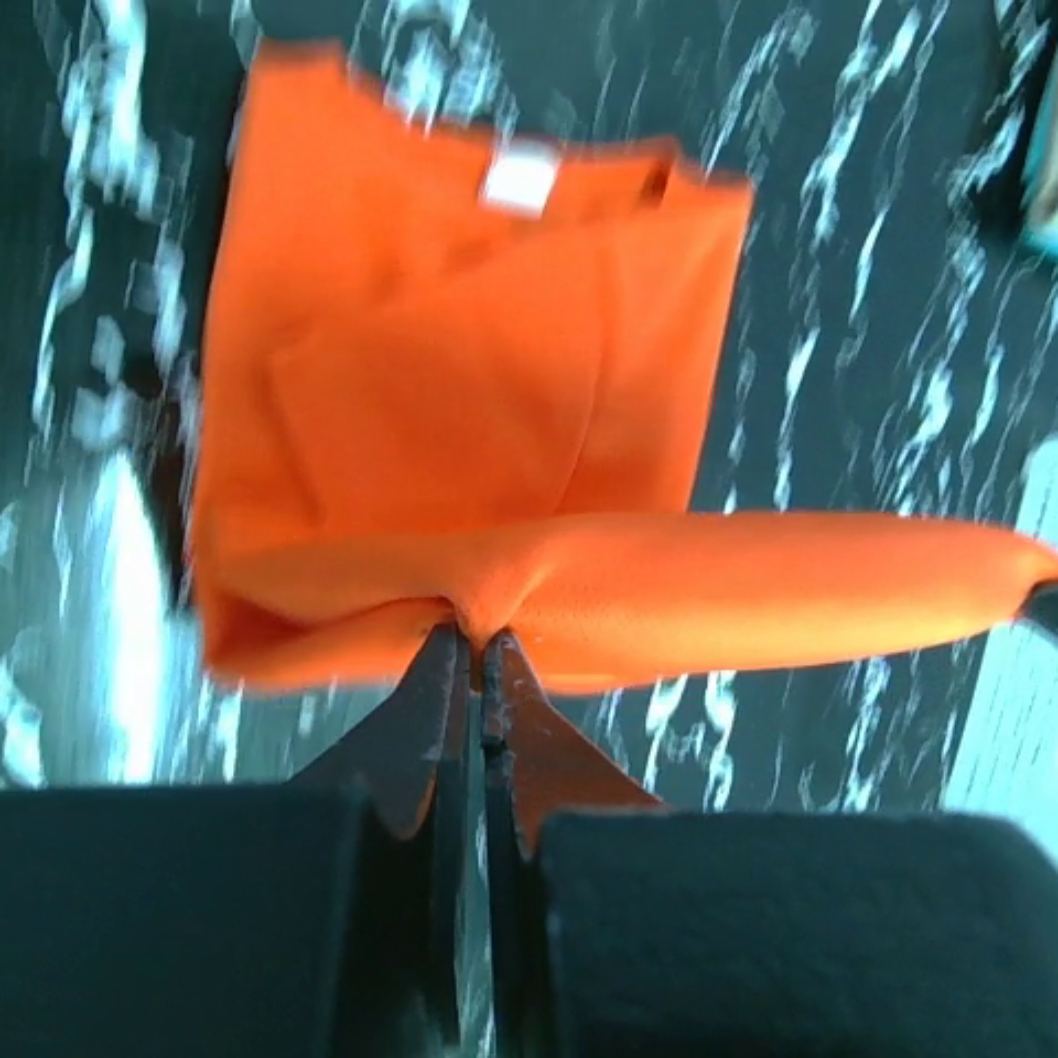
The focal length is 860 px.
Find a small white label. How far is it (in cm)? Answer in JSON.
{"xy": [523, 170], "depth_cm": 31.7}
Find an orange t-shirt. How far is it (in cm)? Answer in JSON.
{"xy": [459, 386], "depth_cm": 31.6}
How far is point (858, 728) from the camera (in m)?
0.533
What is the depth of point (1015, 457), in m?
0.554
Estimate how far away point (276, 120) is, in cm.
26.7
